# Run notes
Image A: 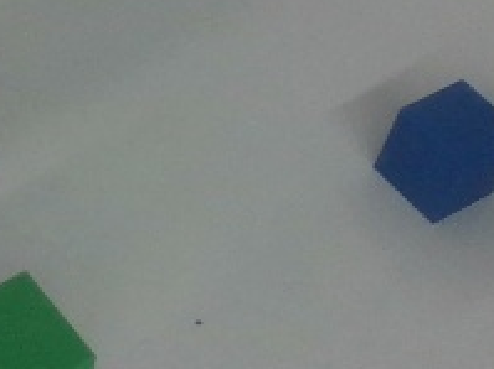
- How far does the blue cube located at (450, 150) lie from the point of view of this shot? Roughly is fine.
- 64 cm, roughly.
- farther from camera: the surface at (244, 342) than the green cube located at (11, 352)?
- yes
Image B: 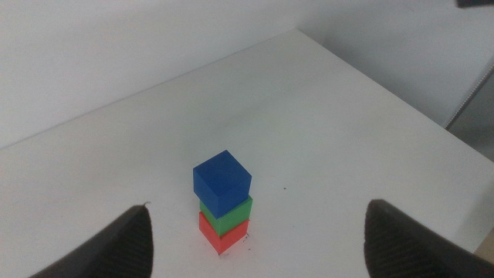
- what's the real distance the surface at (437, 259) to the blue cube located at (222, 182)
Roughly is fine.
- Somewhere around 33 cm.
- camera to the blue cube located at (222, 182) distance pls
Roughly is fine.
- Maybe 40 cm.
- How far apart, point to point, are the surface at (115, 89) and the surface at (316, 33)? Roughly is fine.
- ~61 cm
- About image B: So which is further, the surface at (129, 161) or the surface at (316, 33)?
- The surface at (316, 33) is more distant.
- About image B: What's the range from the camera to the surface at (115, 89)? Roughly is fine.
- The surface at (115, 89) sits about 68 cm away.
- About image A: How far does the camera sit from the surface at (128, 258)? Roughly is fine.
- Roughly 61 cm.
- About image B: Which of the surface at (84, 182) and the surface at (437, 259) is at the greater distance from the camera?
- I think the surface at (84, 182).
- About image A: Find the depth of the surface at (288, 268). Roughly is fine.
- The surface at (288, 268) sits about 63 cm away.
